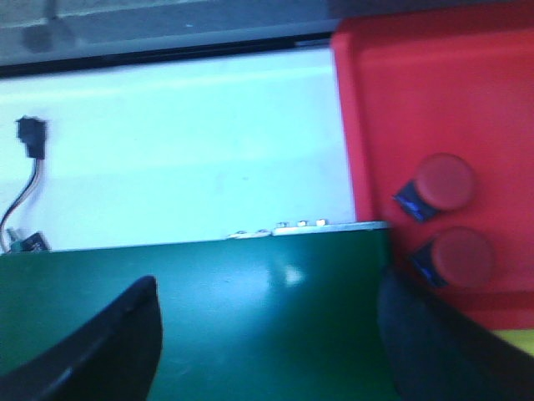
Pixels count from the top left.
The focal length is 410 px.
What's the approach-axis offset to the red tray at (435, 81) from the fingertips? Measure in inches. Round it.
Depth-wise, along the approach, the red tray at (435, 81) lies in front of the fingers by 11 inches.
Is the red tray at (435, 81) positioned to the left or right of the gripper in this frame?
Relative to my fingers, the red tray at (435, 81) is on my right.
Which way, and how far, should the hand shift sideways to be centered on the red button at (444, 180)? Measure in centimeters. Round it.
To be in line with the red button at (444, 180), the fingertips should slide 11 centimeters right.
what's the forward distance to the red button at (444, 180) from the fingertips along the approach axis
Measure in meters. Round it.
The forward distance from the fingertips along the gripper's axis to the red button at (444, 180) is 0.16 meters.
